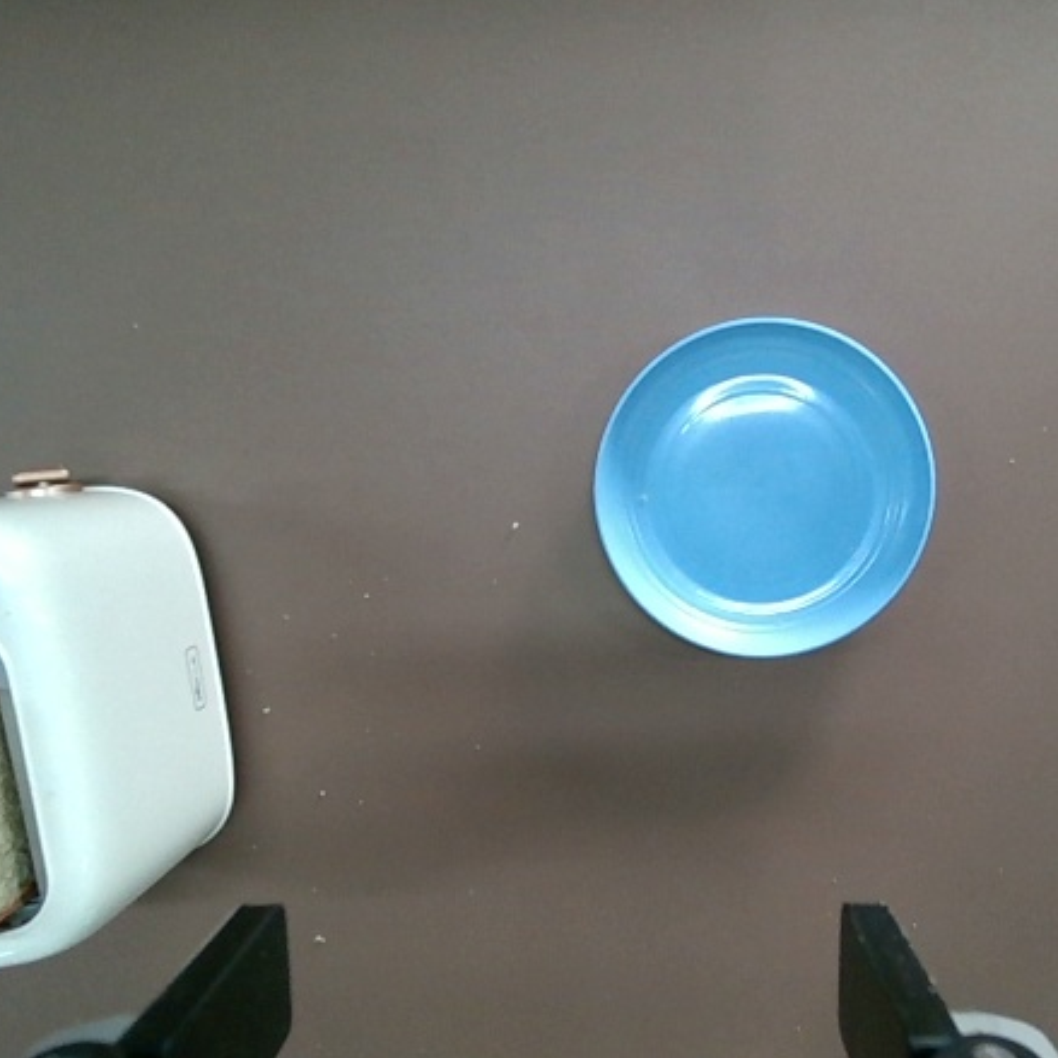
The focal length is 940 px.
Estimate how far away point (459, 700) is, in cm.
59.1
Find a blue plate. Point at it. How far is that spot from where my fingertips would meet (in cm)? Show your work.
Where the fingertips would meet: pixel (568, 922), depth: about 16.4 cm
Blue plate: pixel (767, 463), depth: about 56.0 cm
Ahead = object depth - fingertip depth = 56.0 - 16.4 = 39.6 cm
Right of the fingertips: about 9.4 cm
Down from the fingertips: about -12.5 cm
Distance = sqrt(ahead^2 + right^2 + down^2) = sqrt(39.6^2 + 9.4^2 + (-12.5)^2) = 42.6 cm
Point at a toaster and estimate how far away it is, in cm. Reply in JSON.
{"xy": [59, 589], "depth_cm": 43.9}
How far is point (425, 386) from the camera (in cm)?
56.4
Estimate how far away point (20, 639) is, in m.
0.424
